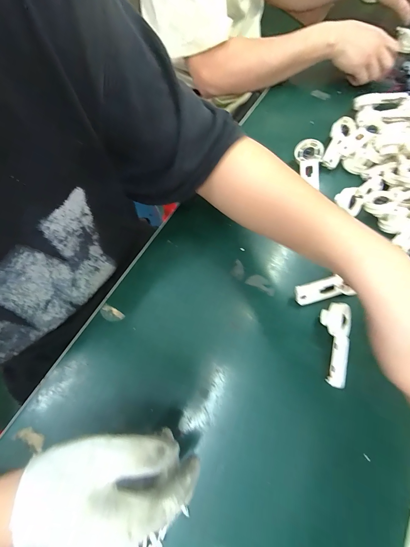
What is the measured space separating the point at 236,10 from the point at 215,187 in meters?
0.446

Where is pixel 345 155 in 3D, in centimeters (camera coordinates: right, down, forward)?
(22.1, -18.7, 39.5)

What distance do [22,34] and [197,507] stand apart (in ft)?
1.281

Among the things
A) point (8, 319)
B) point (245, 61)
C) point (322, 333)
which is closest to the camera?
point (8, 319)

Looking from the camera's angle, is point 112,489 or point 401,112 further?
point 401,112

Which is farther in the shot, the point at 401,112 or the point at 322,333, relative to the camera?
the point at 401,112

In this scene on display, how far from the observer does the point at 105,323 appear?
0.307 m

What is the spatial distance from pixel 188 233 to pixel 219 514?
313 mm

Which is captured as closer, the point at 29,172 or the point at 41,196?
the point at 29,172

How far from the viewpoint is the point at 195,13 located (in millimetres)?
404

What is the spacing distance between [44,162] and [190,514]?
1.139 feet

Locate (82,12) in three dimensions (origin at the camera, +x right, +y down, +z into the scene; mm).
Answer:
(-78, -165, 158)

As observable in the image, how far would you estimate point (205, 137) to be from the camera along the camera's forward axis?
0.815 feet

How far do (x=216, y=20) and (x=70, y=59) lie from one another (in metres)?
0.384

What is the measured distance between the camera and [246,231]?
0.346 metres

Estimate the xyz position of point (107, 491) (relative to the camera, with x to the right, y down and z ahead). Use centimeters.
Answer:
(-6.8, 15.1, 17.4)

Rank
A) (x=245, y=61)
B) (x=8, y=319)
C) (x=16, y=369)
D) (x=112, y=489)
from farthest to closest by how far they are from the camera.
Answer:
(x=245, y=61), (x=16, y=369), (x=8, y=319), (x=112, y=489)

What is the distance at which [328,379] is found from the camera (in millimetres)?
270

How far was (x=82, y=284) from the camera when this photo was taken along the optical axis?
34.2cm

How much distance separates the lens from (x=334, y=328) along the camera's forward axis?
290 millimetres

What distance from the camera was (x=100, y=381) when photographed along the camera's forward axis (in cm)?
28.6

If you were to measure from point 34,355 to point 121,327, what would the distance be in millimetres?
174

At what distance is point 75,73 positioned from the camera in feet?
0.559
